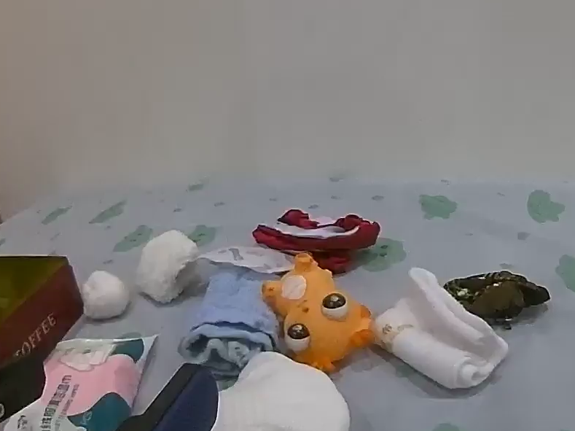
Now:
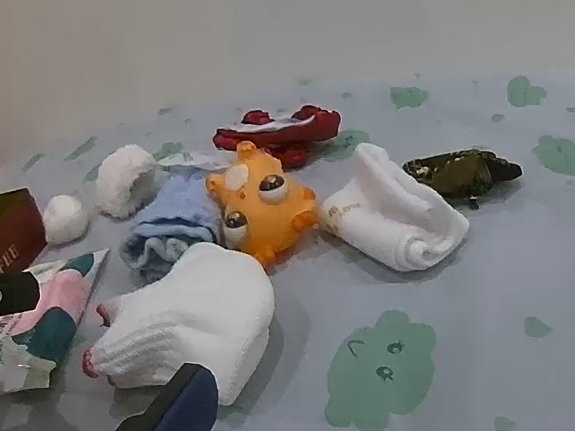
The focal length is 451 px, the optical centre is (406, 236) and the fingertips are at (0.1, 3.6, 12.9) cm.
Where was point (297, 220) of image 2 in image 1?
[356, 336]
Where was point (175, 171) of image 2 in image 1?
[225, 267]
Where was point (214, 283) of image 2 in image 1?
[296, 397]
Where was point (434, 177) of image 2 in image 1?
[475, 301]
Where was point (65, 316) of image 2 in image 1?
[122, 401]
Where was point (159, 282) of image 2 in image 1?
[238, 388]
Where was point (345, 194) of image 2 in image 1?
[396, 313]
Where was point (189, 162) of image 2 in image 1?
[241, 261]
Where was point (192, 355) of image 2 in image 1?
out of view
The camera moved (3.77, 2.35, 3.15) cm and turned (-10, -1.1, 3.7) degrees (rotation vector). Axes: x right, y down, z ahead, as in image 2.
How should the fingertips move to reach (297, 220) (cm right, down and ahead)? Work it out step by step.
In image 1: (356, 336)
Lens distortion: small
Without the rotation = (356, 336) rotated by (10, 1.1, -3.7) degrees = (370, 258)
Parallax in x = 370 - 297 = 73 px
Pixels from centre = 370 - 406 = -36 px
Depth = (focal length * move right - pixels from centre * move ahead) / parallax = (451 * 3.77 - (-36) * 3.15) / 73 = (1700.27 - (-113.4)) / 73 = 1813.67 / 73 = 24.8 cm
Right of the camera = (x - centre x) * depth / focal length = (297 - 406) * 24.8 / 451 = -6.0 cm
Down from the camera = (y - centre y) * depth / focal length = (220 - 236) * 24.8 / 451 = -0.9 cm
Offset = (right, down, depth) - fingertips = (-6.0, -0.9, 24.8) - (0.1, 3.6, 12.9) = (-6.1, -4.5, 11.9) cm
Would the fingertips close on that exact spot? no
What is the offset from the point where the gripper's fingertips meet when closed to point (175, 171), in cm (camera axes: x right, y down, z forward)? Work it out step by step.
In image 1: (225, 267)
Lens distortion: too large to triangulate
Depth ≈ 30.6 cm
Right of the camera ≈ -17.5 cm
Down from the camera ≈ -4.9 cm
Offset = (right, down, depth) - fingertips = (-17.5, -4.9, 30.6) - (0.1, 3.6, 12.9) = (-17.6, -8.5, 17.7) cm
Would the fingertips close on that exact spot? no
